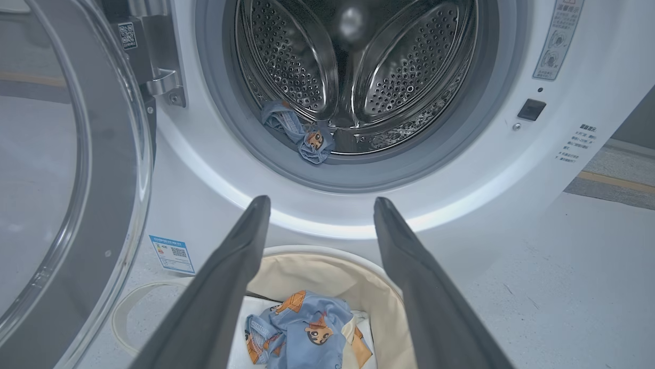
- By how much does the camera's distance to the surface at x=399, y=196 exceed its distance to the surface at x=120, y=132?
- 17.9 centimetres.
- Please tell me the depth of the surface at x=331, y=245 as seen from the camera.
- 43.5 centimetres.
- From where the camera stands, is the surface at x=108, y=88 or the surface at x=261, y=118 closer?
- The surface at x=108, y=88.
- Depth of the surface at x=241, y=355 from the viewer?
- 37.8 centimetres.
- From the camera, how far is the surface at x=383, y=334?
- 41.8 centimetres.
